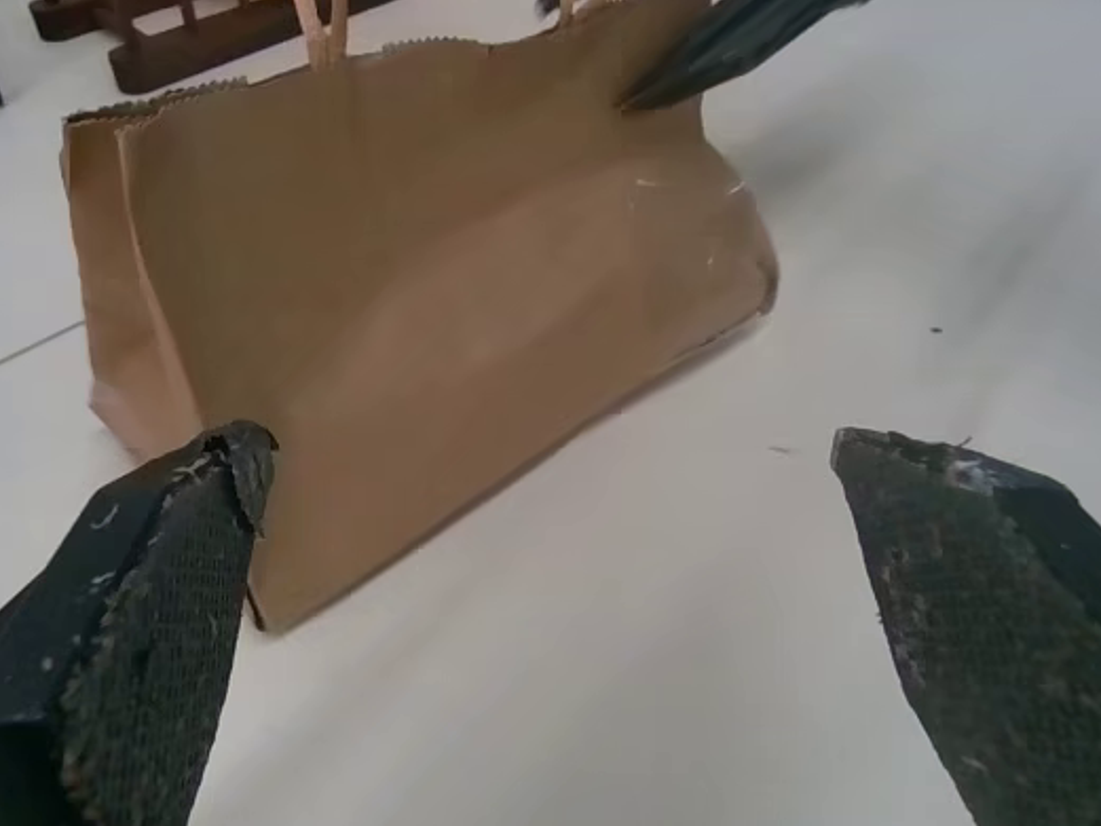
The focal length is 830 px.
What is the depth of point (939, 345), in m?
0.314
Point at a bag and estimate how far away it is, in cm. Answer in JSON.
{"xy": [413, 254], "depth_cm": 22.2}
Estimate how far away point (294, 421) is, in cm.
20.8
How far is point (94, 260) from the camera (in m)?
0.196
